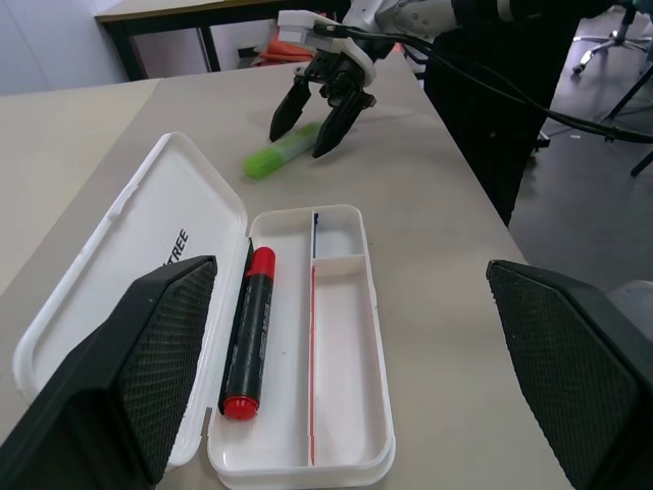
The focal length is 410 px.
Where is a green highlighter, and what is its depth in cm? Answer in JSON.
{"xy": [272, 157], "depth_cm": 41.0}
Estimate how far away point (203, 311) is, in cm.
9.4
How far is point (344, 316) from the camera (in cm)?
25.5
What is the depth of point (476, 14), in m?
0.366
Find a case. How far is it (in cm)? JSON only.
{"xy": [320, 433], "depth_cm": 20.1}
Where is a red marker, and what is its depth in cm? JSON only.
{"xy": [248, 361], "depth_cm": 22.0}
